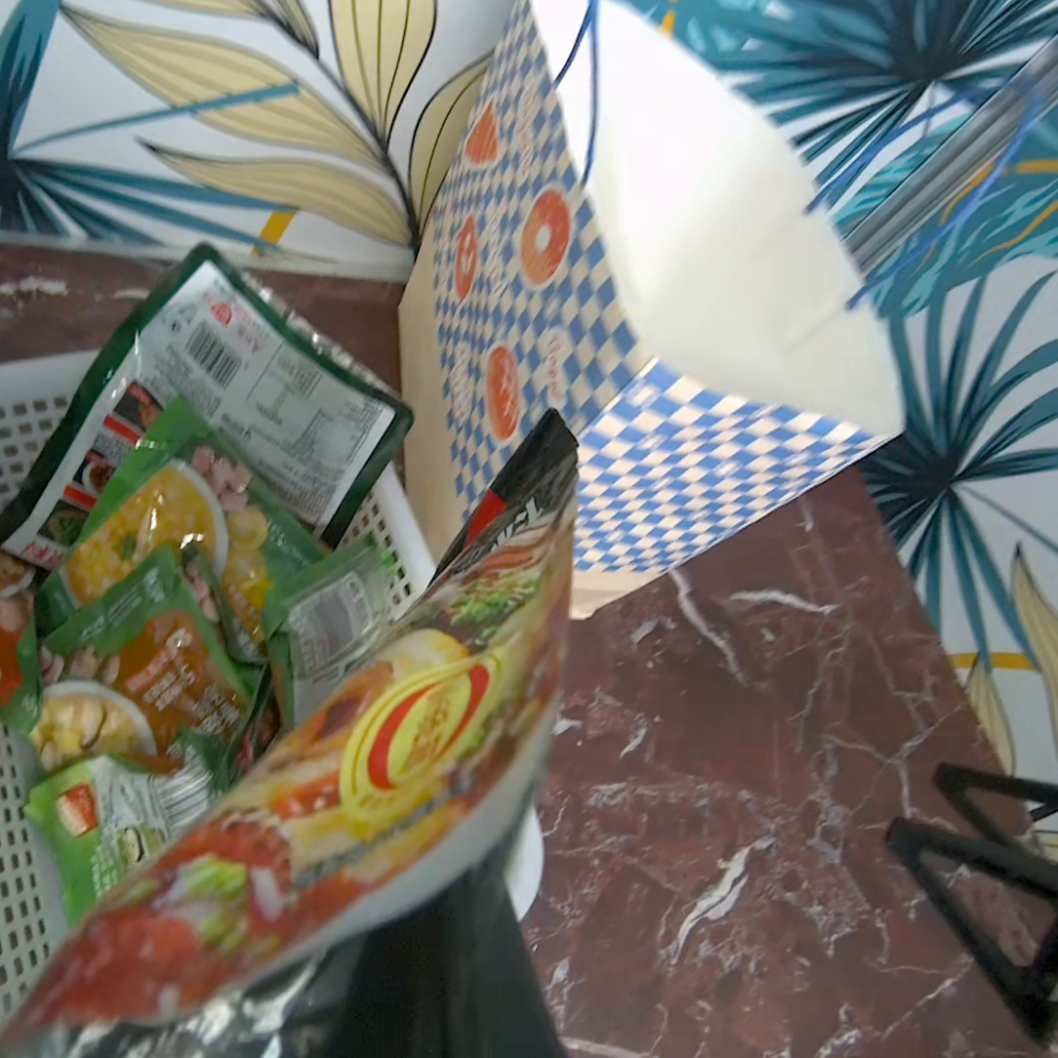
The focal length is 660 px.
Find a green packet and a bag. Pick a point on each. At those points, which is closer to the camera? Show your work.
Green packet: at (332, 604), depth: about 33.4 cm
Bag: at (696, 332), depth: about 51.3 cm
Compare the depths: 33.4 < 51.3
Closer to the camera: green packet
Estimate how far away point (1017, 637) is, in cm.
66.9
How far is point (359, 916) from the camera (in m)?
0.073
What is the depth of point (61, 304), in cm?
50.8
